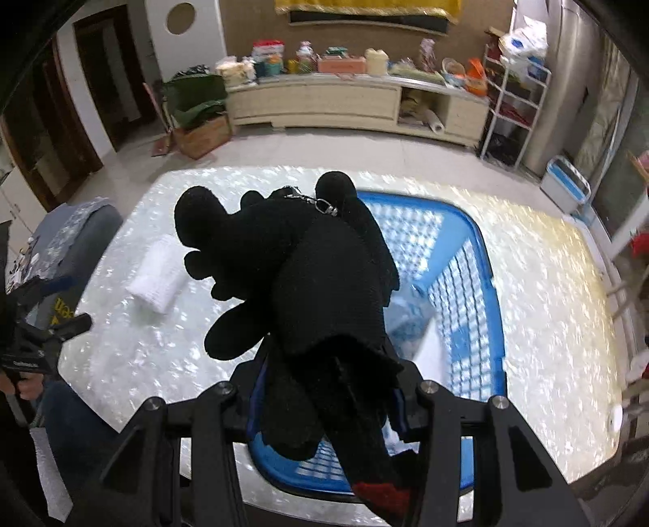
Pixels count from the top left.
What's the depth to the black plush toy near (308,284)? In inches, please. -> approx. 3.3 inches
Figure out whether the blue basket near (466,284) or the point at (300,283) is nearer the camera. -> the point at (300,283)
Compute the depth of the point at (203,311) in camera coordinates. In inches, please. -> approx. 12.1 inches
